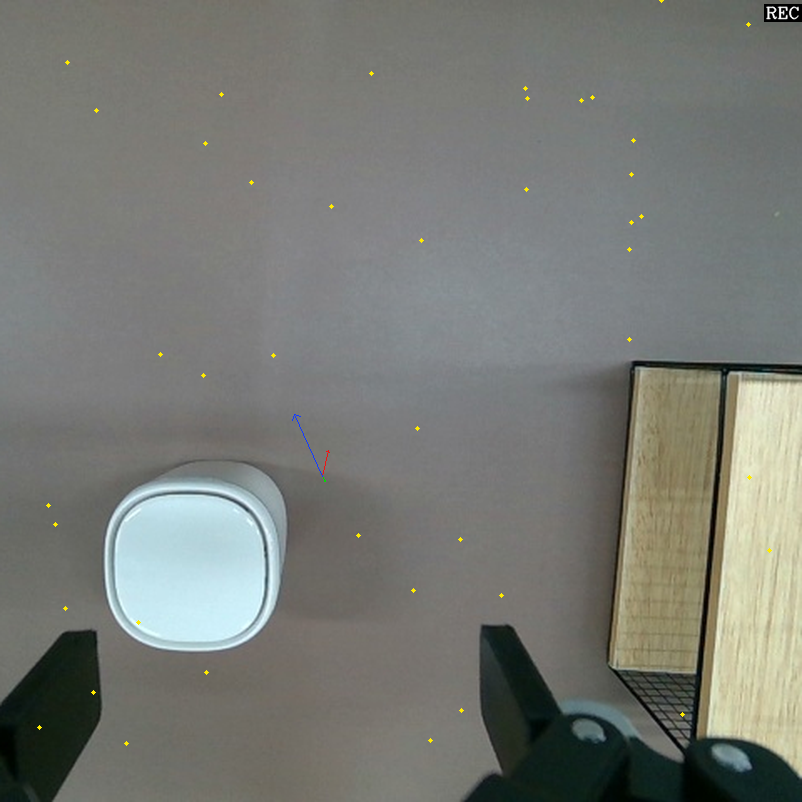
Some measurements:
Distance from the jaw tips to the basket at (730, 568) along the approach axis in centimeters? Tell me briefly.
26.7 centimetres in the pointing direction.
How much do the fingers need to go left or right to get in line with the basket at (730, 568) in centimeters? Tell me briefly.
27.4 centimetres to the right to line up with the basket at (730, 568).
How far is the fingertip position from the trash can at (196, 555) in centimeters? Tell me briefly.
35.1 centimetres, roughly.
